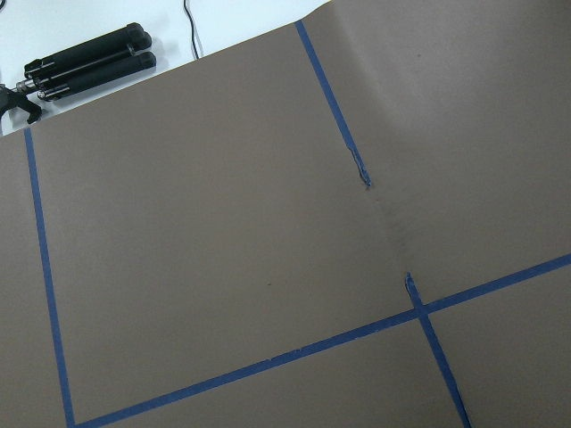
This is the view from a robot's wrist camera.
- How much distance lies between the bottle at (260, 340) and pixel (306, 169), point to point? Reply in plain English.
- I don't see any bottle in this image.
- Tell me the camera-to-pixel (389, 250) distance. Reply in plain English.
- Its depth is about 45.8 cm.
